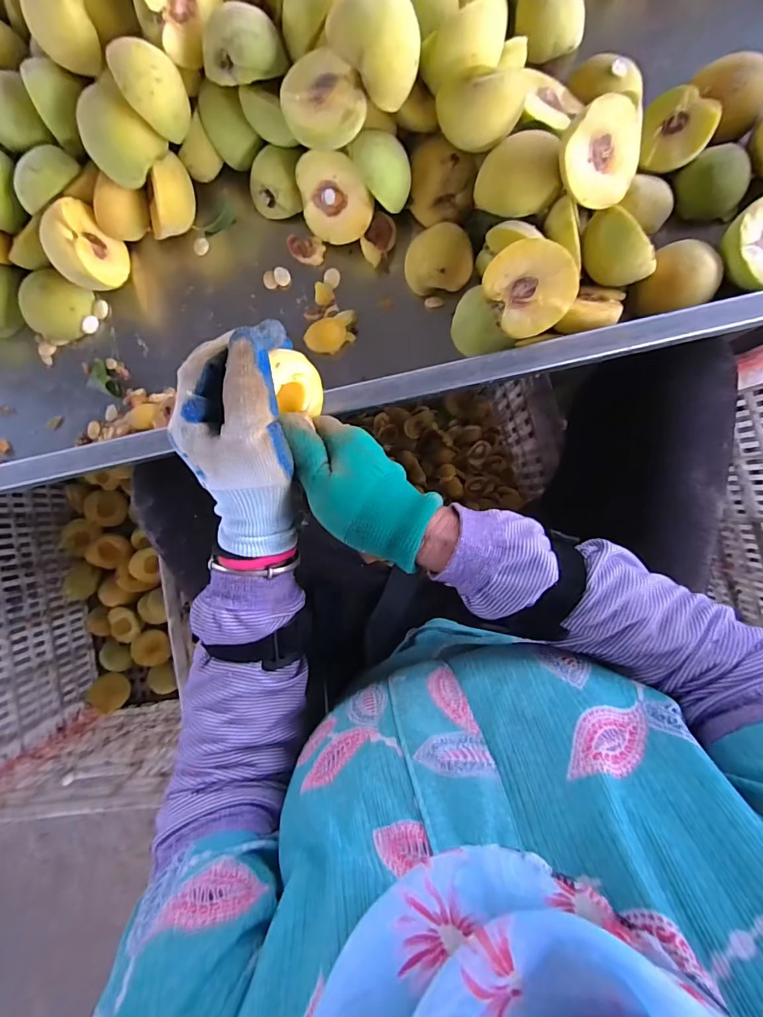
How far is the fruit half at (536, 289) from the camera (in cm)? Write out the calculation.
Opposite edges: (486, 297), (571, 255)
True span ~ 7.3 cm
Apparent span = sqrt((571 - 486)**2 + (297 - 255)**2) = 95 px
Focal length ~ 440 px
Depth = focal length * true span / apparent span = 440 * 7.3 / 95 = 33.8 cm
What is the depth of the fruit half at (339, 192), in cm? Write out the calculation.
Opposite edges: (334, 151), (334, 245)
True span ~ 7.9 cm
Apparent span = 245 - 151 = 94 px
Depth = focal length * true span / apparent span = 440 * 7.9 / 94 = 37.0 cm
